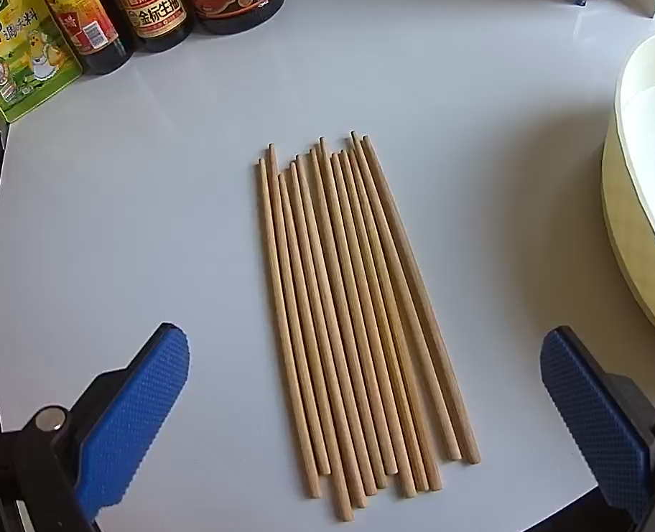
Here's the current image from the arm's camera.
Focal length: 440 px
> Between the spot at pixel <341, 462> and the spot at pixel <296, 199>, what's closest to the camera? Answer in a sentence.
Between the spot at pixel <341, 462> and the spot at pixel <296, 199>, the lens is nearest to the spot at pixel <341, 462>.
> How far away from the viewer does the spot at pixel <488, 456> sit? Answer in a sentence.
The spot at pixel <488, 456> has a depth from the camera of 23 cm.
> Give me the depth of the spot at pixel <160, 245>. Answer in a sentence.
In this image, the depth of the spot at pixel <160, 245> is roughly 32 cm.
